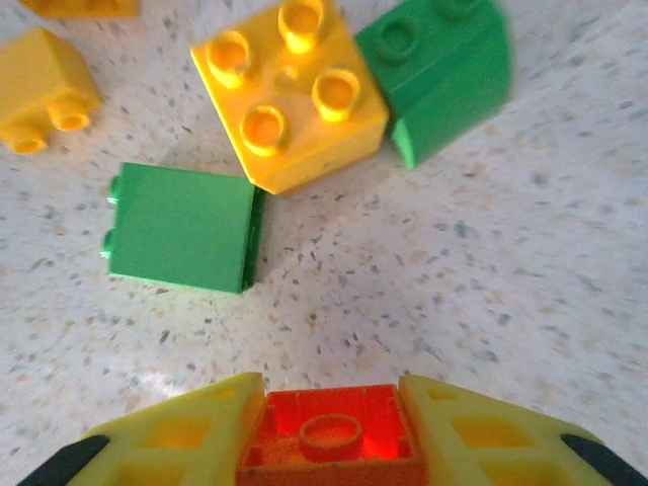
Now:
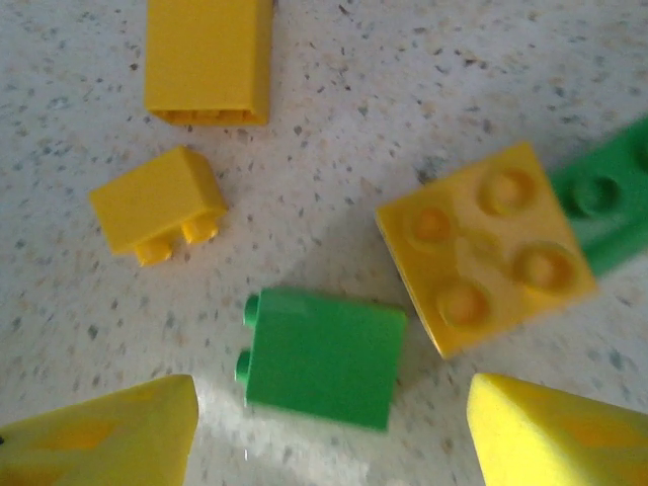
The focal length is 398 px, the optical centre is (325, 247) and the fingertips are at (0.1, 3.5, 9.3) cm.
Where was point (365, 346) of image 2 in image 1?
[216, 212]
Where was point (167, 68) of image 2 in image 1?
out of view
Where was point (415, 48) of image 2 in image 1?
out of view
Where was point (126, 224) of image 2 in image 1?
out of view
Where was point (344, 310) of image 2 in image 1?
[195, 178]
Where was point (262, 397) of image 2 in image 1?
[124, 268]
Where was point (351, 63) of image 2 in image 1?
out of view
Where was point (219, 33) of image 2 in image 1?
out of view
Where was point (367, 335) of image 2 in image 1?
[215, 200]
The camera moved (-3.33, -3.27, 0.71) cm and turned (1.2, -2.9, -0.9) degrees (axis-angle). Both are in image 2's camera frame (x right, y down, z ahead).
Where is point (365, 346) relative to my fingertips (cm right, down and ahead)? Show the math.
Match in image 1: (216, 212)
Lens distortion: small
Corrected for the turn = (216, 212) rotated by (-1.2, 2.9, 0.9) degrees = (238, 219)
Disparity in x = 238 - 365 = -127 px
Pixels from centre = 238 - 325 = -87 px
Depth = (focal length * move right - pixels from centre * move ahead) / disparity = (398 * (-3.33) - (-87) * 0.71) / (-127) = (-1325.34 - (-61.77)) / (-127) = -1263.57 / (-127) = 9.9 cm
Right of the camera = (x - centre x) * depth / focal length = (365 - 325) * 9.9 / 398 = 1.0 cm
Down from the camera = (y - centre y) * depth / focal length = (346 - 247) * 9.9 / 398 = 2.5 cm
From the fingertips = (right, down, depth) - fingertips = (1.0, 2.5, 9.9) - (0.1, 3.5, 9.3) = (0.9, -1.0, 0.6) cm
Would closing now pinch that exact spot? maybe
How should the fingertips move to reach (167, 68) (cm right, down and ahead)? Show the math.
Match in image 1: out of view, so can't triangulate
Estimated depth ≈ 10.7 cm
Right of the camera = (x - centre x) * depth / focal length = (167 - 325) * 10.7 / 398 = -4.2 cm
Down from the camera = (y - centre y) * depth / focal length = (68 - 247) * 10.7 / 398 = -4.8 cm
From the fingertips = (right, down, depth) - fingertips = (-4.2, -4.8, 10.7) - (0.1, 3.5, 9.3) = (-4.3, -8.3, 1.4) cm
Would closing now pinch that exact spot? no
